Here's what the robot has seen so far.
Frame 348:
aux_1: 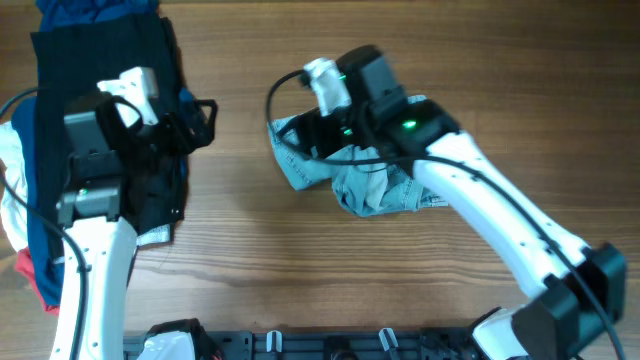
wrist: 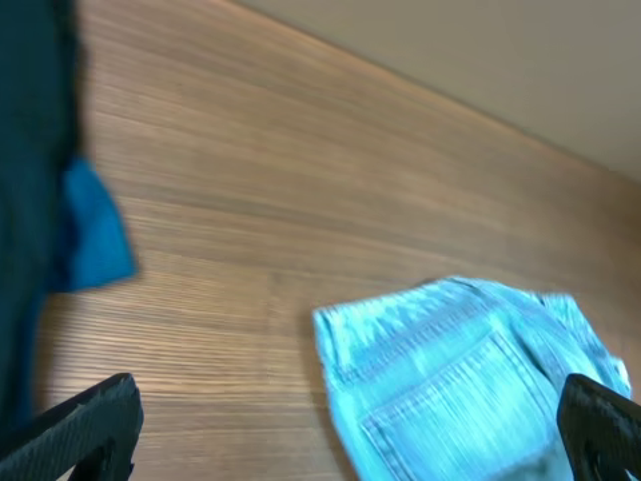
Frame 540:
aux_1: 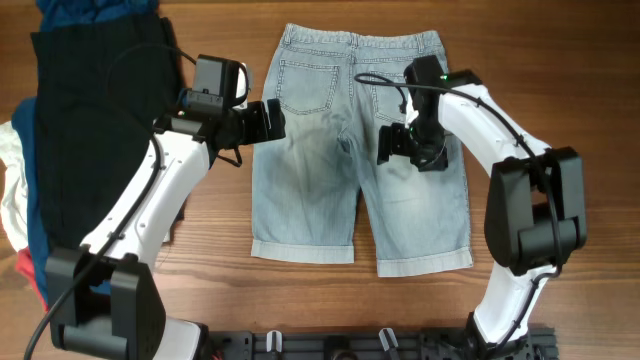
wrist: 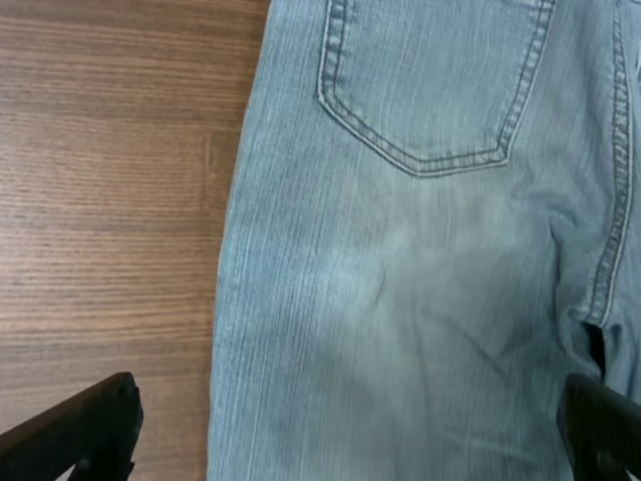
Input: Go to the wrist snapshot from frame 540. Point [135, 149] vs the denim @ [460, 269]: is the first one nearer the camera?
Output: yes
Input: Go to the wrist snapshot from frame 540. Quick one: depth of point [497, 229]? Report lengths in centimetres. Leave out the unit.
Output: 25.1
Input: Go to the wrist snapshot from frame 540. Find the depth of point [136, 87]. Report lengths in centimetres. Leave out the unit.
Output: 21.1
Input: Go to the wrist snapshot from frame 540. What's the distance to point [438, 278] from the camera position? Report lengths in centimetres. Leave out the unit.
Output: 24.3
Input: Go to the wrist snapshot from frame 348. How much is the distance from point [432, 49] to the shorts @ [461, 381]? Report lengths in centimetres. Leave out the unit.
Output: 36.7
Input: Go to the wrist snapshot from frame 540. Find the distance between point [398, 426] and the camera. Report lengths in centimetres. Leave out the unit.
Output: 23.6
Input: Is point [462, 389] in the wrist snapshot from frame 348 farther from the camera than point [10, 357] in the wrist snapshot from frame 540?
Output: yes
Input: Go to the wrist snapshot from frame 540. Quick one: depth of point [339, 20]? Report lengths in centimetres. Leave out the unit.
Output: 23.2
